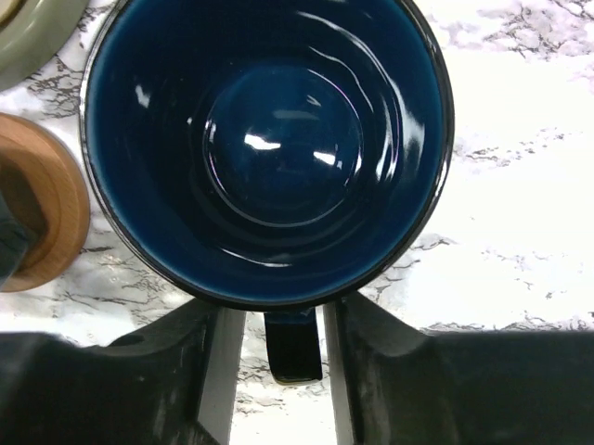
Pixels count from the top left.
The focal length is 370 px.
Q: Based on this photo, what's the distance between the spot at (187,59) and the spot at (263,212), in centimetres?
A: 5.5 centimetres.
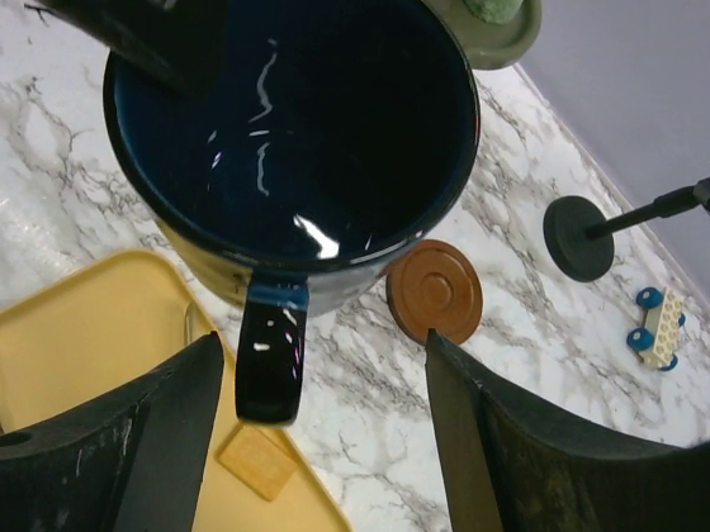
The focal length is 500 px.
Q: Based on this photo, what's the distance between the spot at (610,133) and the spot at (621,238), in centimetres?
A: 14.0 centimetres.
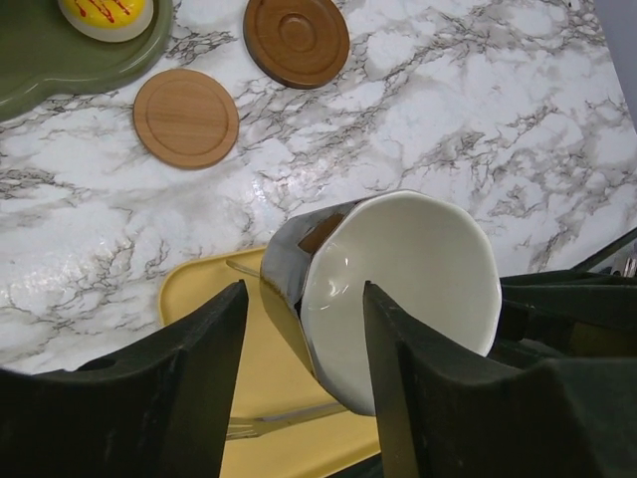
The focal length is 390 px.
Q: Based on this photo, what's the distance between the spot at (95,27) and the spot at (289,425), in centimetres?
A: 37.2 centimetres.
